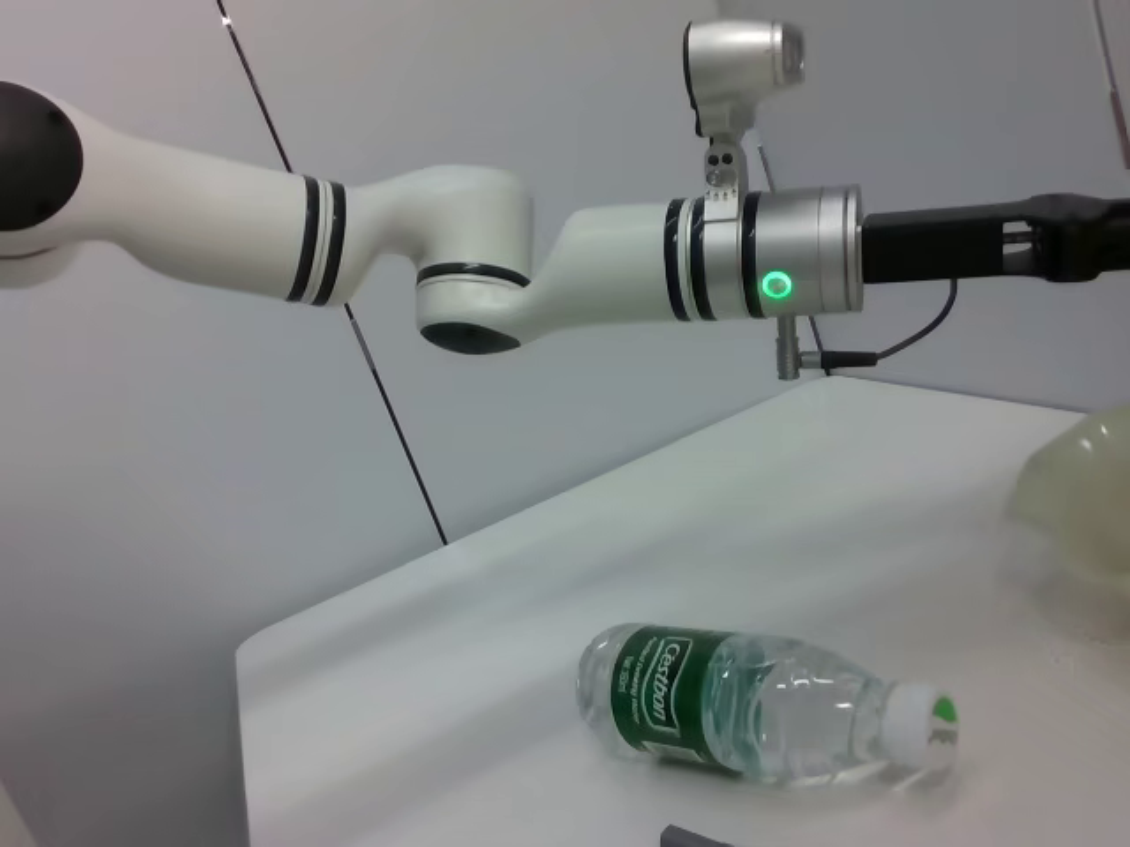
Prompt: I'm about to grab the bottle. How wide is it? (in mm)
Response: About 60mm.

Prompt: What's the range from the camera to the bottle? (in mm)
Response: About 454mm.

